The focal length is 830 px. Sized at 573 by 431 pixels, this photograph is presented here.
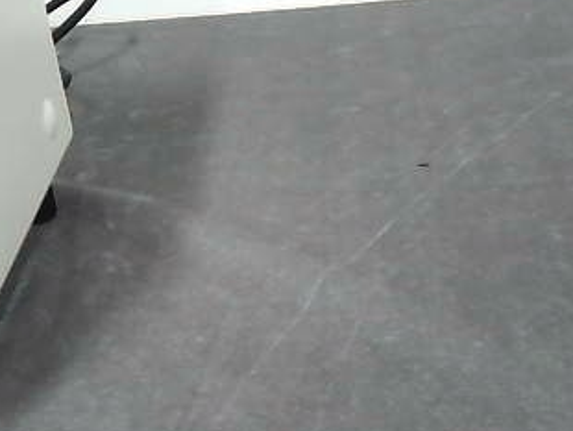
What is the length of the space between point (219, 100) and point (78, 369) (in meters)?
0.27

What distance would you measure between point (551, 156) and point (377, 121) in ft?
0.34

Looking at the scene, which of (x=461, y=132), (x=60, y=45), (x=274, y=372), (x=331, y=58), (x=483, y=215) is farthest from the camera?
(x=60, y=45)

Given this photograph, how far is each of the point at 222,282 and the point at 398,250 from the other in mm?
81

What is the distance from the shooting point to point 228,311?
34.8cm

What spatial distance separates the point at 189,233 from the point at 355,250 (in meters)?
0.08

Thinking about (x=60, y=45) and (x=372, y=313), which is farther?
(x=60, y=45)

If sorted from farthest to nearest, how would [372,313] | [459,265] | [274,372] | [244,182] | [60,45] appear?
[60,45] → [244,182] → [459,265] → [372,313] → [274,372]

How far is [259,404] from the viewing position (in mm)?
298

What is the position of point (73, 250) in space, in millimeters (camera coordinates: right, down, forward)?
(-103, 17, 397)

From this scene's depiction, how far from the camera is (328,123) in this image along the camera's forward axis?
0.51 meters

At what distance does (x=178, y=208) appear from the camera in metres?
0.43

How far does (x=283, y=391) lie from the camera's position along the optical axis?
303mm

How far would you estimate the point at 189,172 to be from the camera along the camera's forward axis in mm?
462

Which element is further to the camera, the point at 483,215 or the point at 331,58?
the point at 331,58

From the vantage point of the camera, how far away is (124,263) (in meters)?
0.39

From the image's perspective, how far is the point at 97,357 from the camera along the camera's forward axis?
1.067 ft

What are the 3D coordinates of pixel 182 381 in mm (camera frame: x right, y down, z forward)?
(-40, 63, 311)

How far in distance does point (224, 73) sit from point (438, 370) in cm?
33.5

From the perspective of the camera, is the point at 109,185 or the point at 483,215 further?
the point at 109,185

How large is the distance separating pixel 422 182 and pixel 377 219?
0.04 m

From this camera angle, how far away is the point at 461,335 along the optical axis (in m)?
0.33

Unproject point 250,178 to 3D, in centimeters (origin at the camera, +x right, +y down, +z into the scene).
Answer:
(-1.9, -2.0, 45.1)
